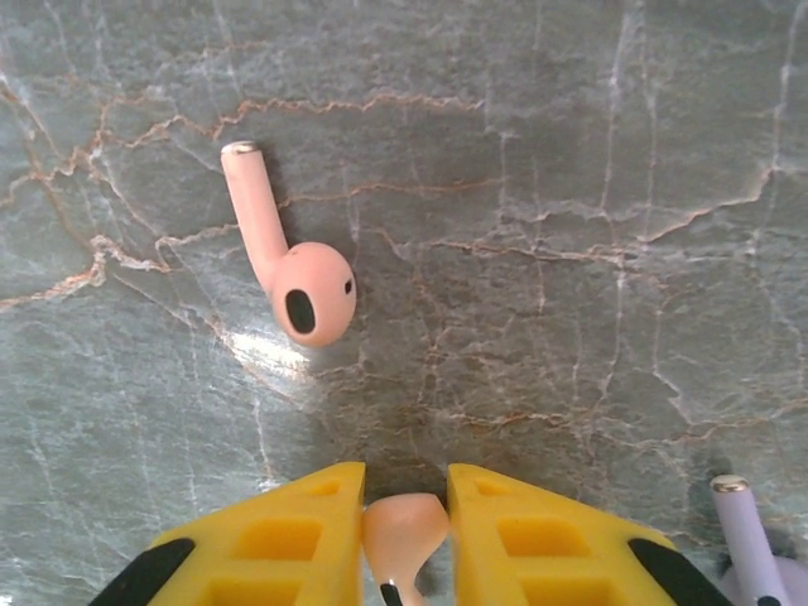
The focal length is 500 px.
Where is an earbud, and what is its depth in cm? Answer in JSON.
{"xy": [307, 278], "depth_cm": 6.8}
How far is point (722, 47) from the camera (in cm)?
6.5
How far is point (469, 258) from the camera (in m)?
0.08
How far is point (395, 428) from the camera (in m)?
0.09
